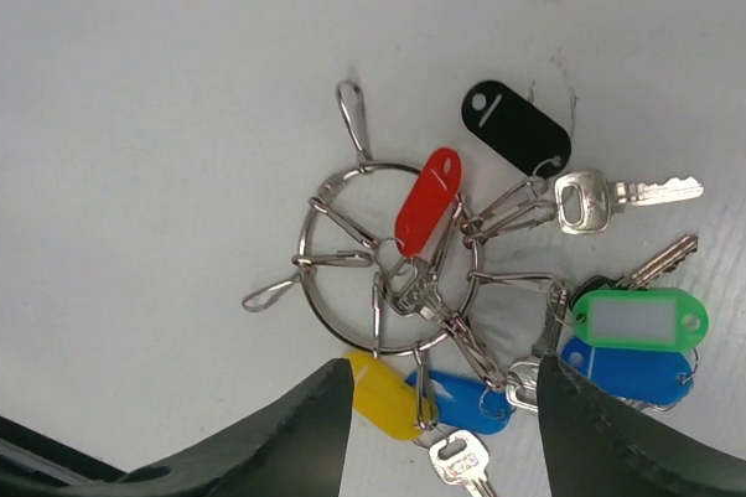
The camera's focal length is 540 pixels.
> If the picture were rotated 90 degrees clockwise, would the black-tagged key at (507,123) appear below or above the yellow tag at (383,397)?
below
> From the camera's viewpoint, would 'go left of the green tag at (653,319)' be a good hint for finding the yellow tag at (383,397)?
yes
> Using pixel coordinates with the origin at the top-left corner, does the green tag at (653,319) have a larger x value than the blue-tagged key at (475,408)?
yes
